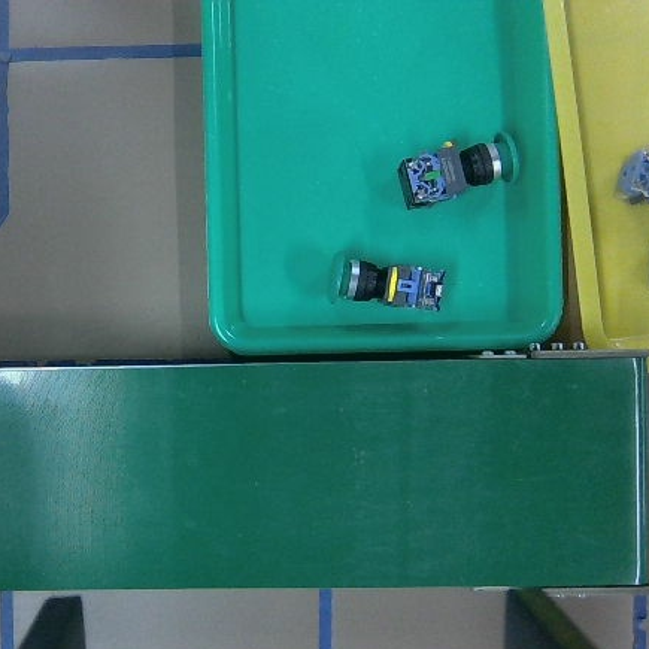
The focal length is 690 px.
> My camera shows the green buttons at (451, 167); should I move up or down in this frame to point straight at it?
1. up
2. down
1
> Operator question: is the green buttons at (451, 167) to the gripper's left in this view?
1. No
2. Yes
1
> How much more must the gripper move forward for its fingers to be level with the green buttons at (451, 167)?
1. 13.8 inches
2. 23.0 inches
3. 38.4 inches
1
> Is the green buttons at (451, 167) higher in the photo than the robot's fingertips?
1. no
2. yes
2
